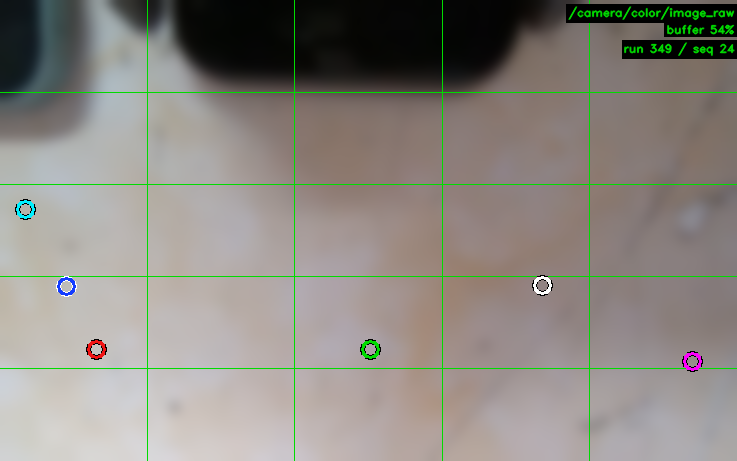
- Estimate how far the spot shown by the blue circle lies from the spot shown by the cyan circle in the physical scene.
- 20 mm.
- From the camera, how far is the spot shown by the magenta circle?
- 107 mm.
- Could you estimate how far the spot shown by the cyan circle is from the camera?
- 112 mm.
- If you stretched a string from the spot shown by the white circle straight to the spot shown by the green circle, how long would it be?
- 42 mm.
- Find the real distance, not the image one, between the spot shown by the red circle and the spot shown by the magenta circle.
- 142 mm.
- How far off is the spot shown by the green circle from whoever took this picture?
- 110 mm.
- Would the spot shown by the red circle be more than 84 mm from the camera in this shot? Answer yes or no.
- Yes.
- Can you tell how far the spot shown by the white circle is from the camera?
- 107 mm.
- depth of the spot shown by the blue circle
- 112 mm.
